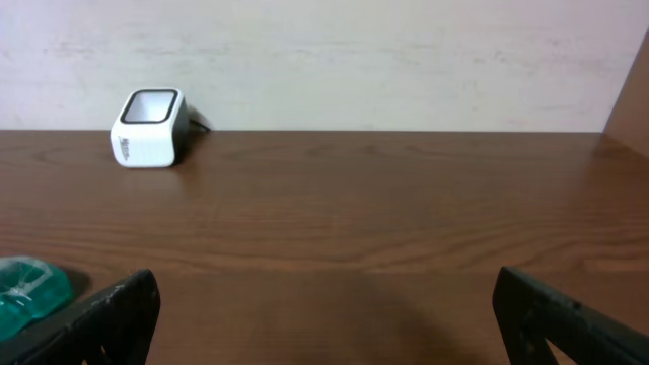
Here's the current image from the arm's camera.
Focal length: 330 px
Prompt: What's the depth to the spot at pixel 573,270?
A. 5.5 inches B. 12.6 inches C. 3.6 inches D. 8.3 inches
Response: B. 12.6 inches

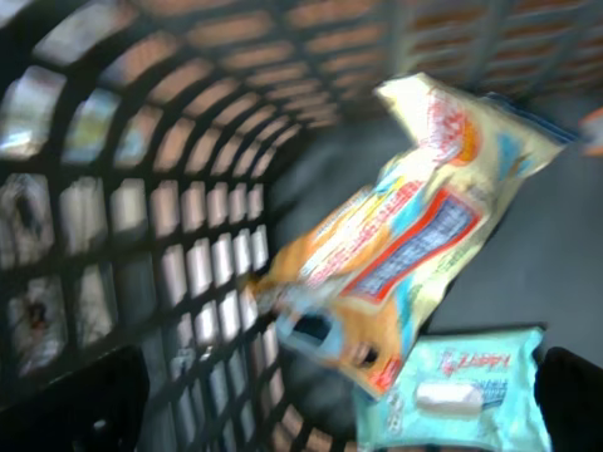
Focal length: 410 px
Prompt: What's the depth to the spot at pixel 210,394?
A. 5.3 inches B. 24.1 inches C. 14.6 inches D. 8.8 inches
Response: D. 8.8 inches

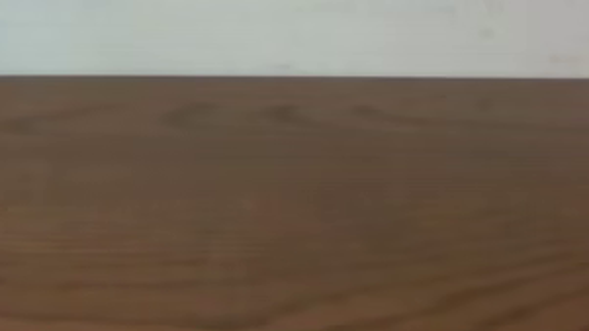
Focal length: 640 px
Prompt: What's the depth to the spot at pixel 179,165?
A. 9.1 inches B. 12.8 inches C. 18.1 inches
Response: C. 18.1 inches

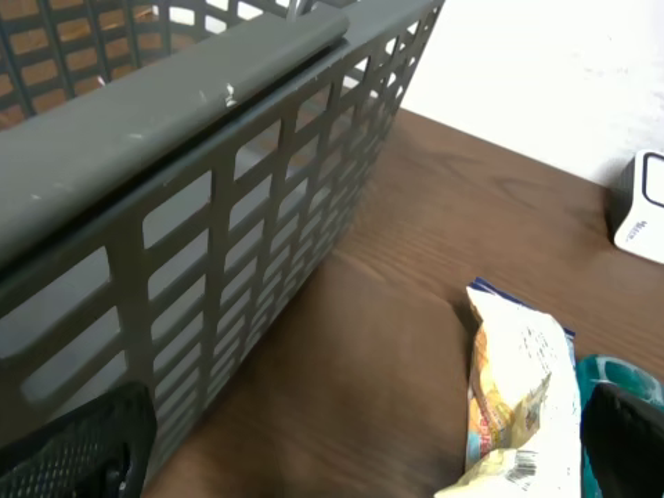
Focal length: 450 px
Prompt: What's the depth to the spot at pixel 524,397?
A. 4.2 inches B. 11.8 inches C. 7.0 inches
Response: B. 11.8 inches

